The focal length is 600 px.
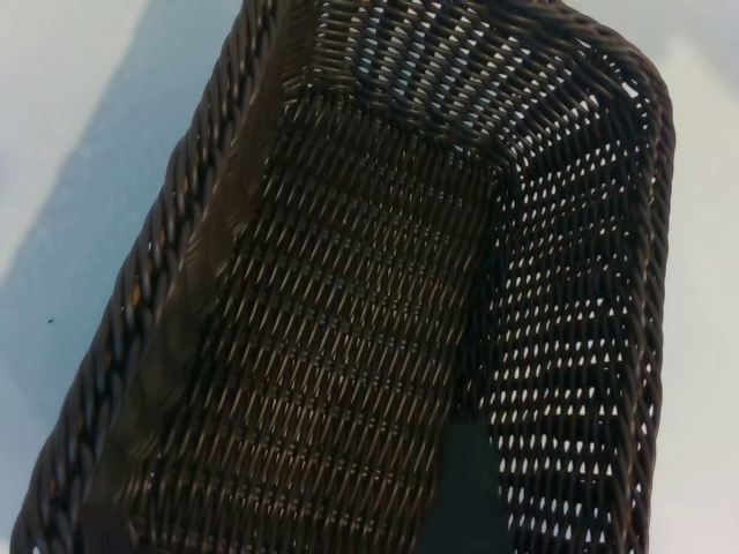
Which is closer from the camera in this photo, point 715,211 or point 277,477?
point 277,477

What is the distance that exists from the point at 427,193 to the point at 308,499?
0.530 ft

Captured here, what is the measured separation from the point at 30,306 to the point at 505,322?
21.4cm

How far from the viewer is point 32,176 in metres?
0.26

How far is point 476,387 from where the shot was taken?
0.30 meters

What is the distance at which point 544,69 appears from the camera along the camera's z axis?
0.28 metres

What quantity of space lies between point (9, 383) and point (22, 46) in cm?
14.9

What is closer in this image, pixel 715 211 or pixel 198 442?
pixel 198 442

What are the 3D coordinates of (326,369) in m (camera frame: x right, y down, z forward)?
(-0.023, 0.049, 0.273)

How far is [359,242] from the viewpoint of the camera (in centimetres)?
29.5

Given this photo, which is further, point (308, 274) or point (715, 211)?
point (715, 211)

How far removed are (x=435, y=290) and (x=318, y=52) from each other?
13.1 cm

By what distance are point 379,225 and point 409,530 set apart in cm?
14.3

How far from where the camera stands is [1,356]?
239 mm

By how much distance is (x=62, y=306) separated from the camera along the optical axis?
0.25m

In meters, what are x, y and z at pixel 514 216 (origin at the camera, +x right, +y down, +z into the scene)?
(0.074, -0.024, 0.320)

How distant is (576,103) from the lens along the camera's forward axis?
0.934 feet

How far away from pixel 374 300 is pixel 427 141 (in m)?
0.10

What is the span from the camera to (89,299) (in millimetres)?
258

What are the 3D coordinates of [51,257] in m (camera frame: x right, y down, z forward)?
(-0.140, -0.002, 0.258)

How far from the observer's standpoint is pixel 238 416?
253 millimetres
